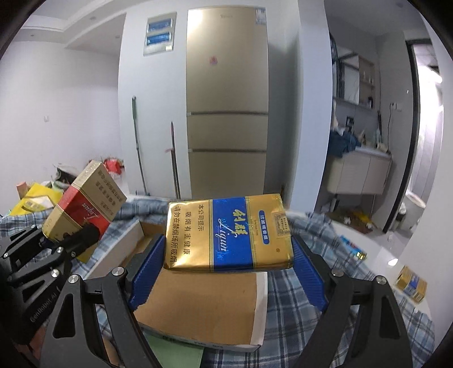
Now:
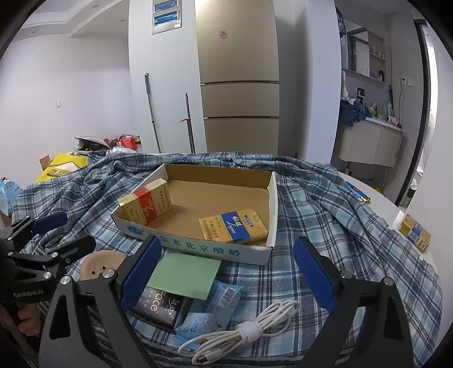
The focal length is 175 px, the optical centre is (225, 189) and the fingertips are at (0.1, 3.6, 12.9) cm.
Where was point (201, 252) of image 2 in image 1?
[181, 340]
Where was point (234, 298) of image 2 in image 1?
out of view
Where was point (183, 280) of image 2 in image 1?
out of view
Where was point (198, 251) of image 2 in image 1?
[178, 340]
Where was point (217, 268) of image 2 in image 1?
[200, 357]
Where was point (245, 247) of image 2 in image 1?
[229, 346]
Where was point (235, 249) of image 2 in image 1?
[219, 345]
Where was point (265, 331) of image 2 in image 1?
out of view
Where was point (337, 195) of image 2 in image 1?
[333, 262]
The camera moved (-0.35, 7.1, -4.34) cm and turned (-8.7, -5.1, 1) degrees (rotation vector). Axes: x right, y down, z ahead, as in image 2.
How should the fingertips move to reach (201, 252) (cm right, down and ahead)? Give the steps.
In image 1: (181, 340)
Lens distortion: too large to triangulate
Depth by eye ≈ 21.1 cm
Right of the camera ≈ -3.1 cm
Down from the camera ≈ 8.1 cm
Offset = (right, down, depth) - fingertips = (-3.1, 8.1, 21.1) - (0.1, 3.6, 12.9) = (-3.2, 4.5, 8.2) cm
If I closed now, would that point be between the fingertips? no
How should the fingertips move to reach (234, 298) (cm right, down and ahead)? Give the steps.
In image 1: out of view, so can't triangulate
Depth by eye ≈ 14.9 cm
Right of the camera ≈ 0.8 cm
Down from the camera ≈ 10.9 cm
Offset = (right, down, depth) - fingertips = (0.8, 10.9, 14.9) - (0.1, 3.6, 12.9) = (0.7, 7.3, 2.0) cm
If I closed now, would that point be between the fingertips? no
